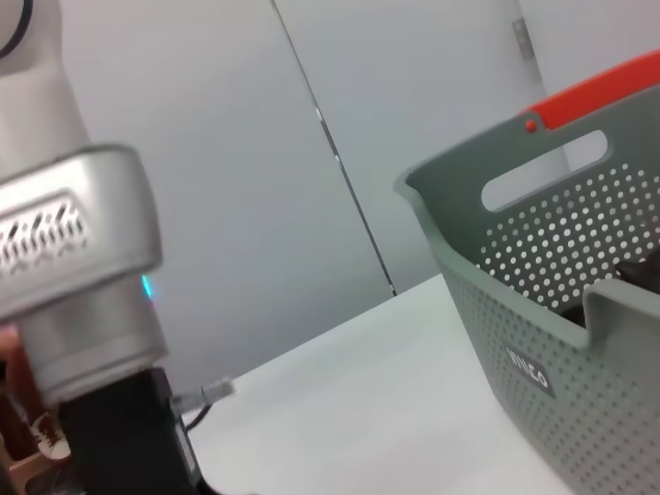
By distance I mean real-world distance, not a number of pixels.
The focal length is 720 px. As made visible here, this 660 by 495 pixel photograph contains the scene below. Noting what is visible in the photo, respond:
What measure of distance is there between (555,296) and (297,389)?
10.49 inches

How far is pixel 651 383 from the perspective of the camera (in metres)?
0.280

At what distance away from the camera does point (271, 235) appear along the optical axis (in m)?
0.876

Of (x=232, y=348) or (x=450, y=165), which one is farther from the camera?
(x=232, y=348)

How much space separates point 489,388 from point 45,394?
355mm

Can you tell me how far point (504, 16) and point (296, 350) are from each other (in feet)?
1.466

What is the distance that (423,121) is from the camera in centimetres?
85.4

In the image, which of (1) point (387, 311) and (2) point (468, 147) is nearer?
(2) point (468, 147)

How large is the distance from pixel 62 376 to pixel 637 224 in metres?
0.462

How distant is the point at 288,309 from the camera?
0.906 m

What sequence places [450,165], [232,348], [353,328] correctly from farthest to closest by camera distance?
[232,348]
[353,328]
[450,165]

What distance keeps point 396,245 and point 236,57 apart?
0.293 meters

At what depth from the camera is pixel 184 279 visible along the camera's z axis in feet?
2.904

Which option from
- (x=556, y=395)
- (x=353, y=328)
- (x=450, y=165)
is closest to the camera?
(x=556, y=395)

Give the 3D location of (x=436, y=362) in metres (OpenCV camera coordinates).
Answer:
(0.096, 0.104, 0.653)

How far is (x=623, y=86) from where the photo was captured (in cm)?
56.7

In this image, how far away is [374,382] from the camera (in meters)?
0.666

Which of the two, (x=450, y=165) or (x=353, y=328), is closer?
(x=450, y=165)

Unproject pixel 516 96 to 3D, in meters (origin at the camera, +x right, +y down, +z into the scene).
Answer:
(0.221, -0.180, 0.857)

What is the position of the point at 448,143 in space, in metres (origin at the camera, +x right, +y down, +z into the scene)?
(0.142, -0.125, 0.866)

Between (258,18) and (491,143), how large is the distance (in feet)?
1.175

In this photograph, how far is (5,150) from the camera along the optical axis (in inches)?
13.75

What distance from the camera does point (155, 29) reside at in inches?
31.18
